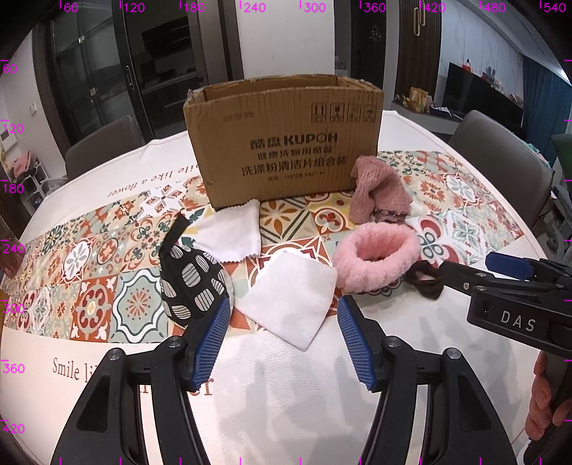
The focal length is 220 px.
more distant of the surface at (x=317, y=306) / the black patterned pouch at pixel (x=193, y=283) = surface at (x=317, y=306)
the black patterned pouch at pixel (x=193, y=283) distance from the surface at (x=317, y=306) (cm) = 11.4
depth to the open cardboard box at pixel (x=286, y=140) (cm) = 23.1
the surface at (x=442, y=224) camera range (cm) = 26.0
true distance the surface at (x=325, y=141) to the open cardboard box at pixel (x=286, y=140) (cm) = 4.7
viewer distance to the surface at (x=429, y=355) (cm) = 6.8
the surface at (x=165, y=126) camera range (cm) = 268.7
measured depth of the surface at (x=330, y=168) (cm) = 27.1
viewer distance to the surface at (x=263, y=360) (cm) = 17.4
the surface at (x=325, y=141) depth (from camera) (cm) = 23.9
